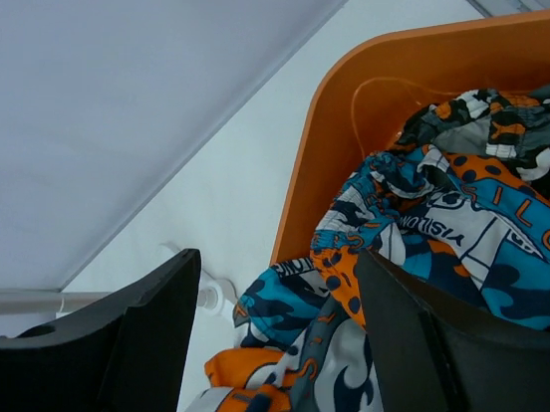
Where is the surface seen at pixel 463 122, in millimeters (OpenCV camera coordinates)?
(163, -72, 331)

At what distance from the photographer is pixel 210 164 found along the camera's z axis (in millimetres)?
736

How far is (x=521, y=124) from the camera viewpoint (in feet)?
0.934

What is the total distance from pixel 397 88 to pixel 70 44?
445 mm

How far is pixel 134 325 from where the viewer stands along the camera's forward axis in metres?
0.085

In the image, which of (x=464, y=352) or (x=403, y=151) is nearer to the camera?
(x=464, y=352)

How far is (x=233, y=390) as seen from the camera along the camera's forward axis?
0.319 meters

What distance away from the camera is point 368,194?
0.350 meters

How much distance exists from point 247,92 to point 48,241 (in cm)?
55.8

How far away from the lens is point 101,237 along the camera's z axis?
917 mm

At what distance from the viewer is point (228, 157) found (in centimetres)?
70.7

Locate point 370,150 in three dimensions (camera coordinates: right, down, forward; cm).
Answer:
(11.2, -6.5, 45.9)

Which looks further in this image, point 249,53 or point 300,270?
point 249,53

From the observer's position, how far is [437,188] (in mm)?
329

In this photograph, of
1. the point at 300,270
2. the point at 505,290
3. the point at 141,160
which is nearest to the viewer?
the point at 505,290

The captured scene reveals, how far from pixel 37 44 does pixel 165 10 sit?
7.00 inches

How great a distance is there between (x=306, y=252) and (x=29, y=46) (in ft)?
1.520

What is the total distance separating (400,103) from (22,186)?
0.669 meters

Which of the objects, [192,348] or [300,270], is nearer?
[300,270]

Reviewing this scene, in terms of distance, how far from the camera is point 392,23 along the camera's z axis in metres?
0.549

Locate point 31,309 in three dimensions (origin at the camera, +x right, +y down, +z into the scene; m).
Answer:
(-0.261, 0.110, 0.418)

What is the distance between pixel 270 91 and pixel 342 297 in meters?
0.466

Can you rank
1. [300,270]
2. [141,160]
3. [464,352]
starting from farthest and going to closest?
[141,160] → [300,270] → [464,352]
